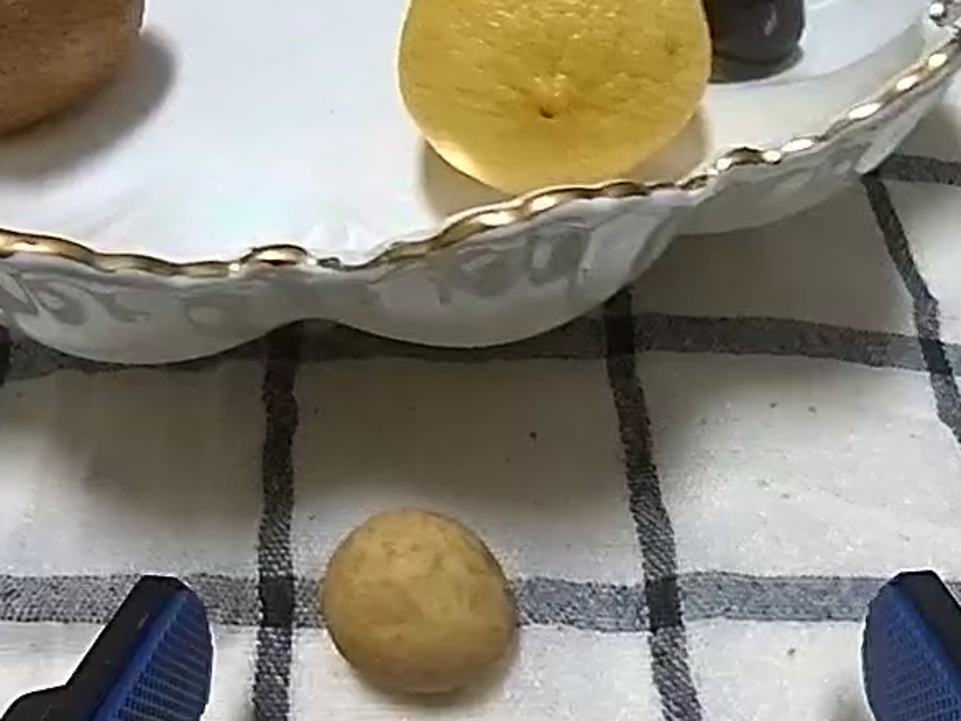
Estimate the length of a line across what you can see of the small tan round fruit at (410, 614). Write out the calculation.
Real span ≈ 2.6 cm
Edge pixels: (347, 661), (493, 555)
Span in pixels = sqrt((493 - 347)^2 + (661 - 555)^2) = 180 px
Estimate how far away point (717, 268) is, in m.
0.195
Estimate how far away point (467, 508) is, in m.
0.163
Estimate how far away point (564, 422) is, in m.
0.173
